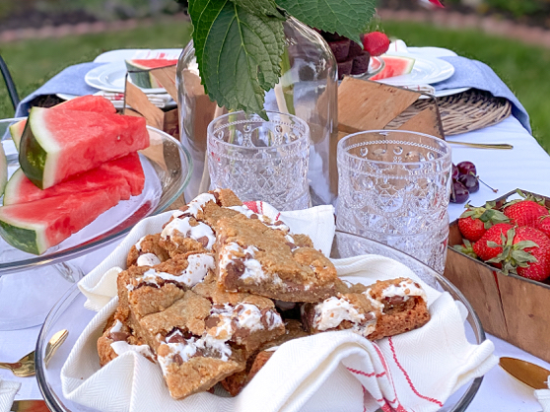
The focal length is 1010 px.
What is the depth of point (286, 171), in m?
0.88
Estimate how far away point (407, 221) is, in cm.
84.1
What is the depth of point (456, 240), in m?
0.87
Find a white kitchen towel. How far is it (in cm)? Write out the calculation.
Pixel: (280, 385)
Edges: (67, 397), (490, 344)
Apparent size = √((490 − 67)² + (397 − 344)²) = 426 px
True size ≈ 26.2 cm
Depth = focal length × true size ÷ apparent size = 1010 × 26.2 ÷ 426 = 62.1 cm
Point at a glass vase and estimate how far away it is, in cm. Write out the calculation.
Pixel: (287, 97)
Edges: (180, 120), (334, 99)
Apparent size = √((334 − 180)² + (120 − 99)²) = 155 px
True size ≈ 14.9 cm
Depth = focal length × true size ÷ apparent size = 1010 × 14.9 ÷ 155 = 97.1 cm
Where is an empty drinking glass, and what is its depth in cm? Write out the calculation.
Pixel: (396, 191)
Edges: (360, 132), (444, 270)
Apparent size = √((444 − 360)² + (270 − 132)²) = 162 px
True size ≈ 13.6 cm
Depth = focal length × true size ÷ apparent size = 1010 × 13.6 ÷ 162 = 84.8 cm
